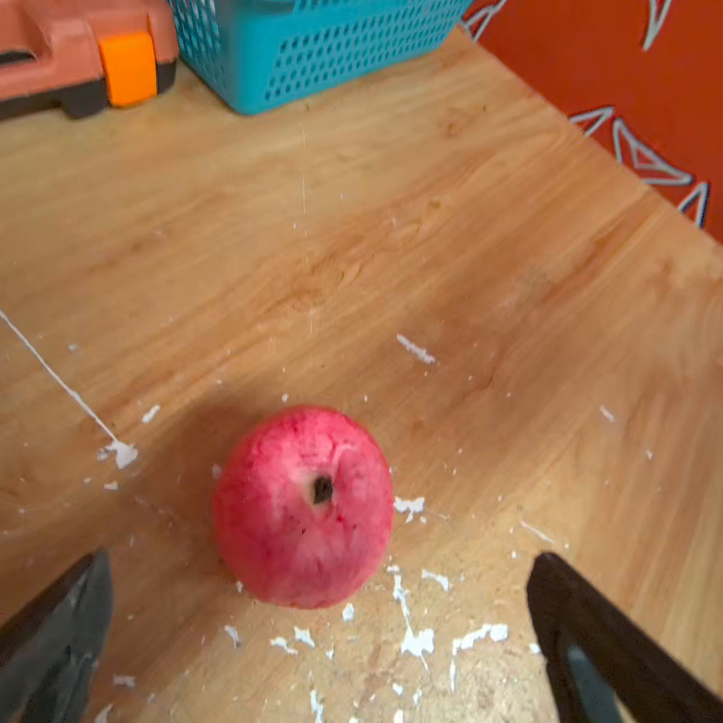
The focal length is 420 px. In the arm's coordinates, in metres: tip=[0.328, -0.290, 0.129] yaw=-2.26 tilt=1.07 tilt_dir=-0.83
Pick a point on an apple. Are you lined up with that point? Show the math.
Apple: pixel (302, 500)
Where the gripper would land, going straight down: (285, 591)
Gap right in the image: about 0.002 m
Gap up in the image: about 0.024 m
Image right, in the arm's axes = (cos(yaw), sin(yaw)) = (cos(-2.26), sin(-2.26)) = (-0.636, -0.772)
Image up, in the arm's axes = (-sin(yaw), cos(yaw)) = (0.772, -0.636)
Move = gap right * image right + gap up * image up = 0.002 * (-0.636, -0.772) + 0.024 * (0.772, -0.636) = (0.017, -0.017) m
Goal = tip + move = (0.328, -0.290) + (0.017, -0.017) = (0.345, -0.307) m
Length of the move = sqrt(0.017^2 + (-0.017)^2) = 0.024 m
Lined up (within 0.02 m)? 0.024 >= 0.02, so no
